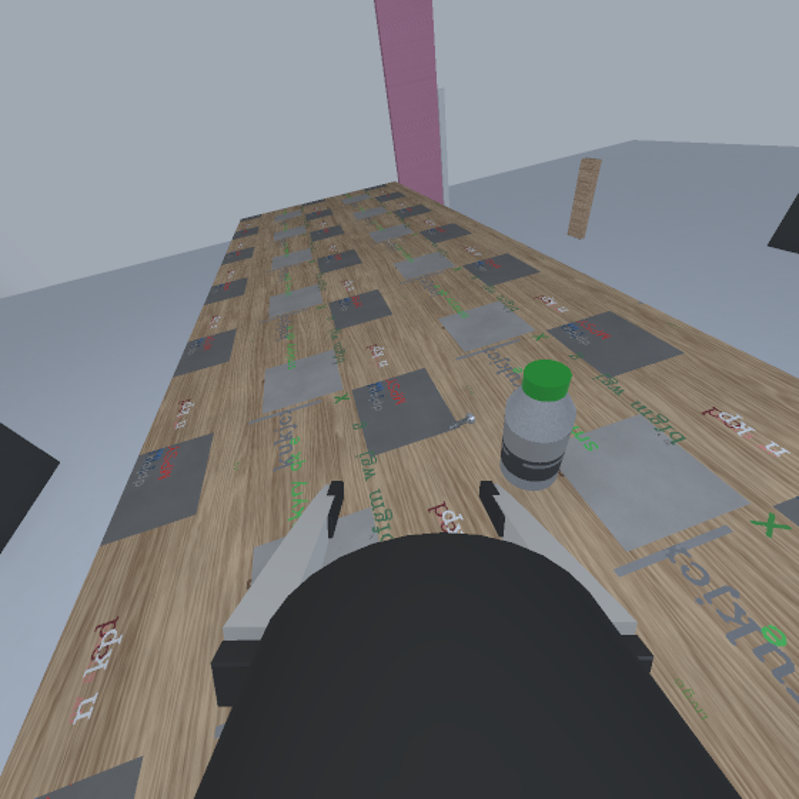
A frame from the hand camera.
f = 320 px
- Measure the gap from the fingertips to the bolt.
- 18.7 centimetres
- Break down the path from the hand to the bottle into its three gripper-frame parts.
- Right: 9.1 centimetres, up: 1.0 centimetres and forward: 6.7 centimetres
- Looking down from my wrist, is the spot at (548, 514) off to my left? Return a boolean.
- False
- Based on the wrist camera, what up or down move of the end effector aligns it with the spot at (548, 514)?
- Down: 7.0 centimetres
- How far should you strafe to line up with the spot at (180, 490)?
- Left: 23.4 centimetres
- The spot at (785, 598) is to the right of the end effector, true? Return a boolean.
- True
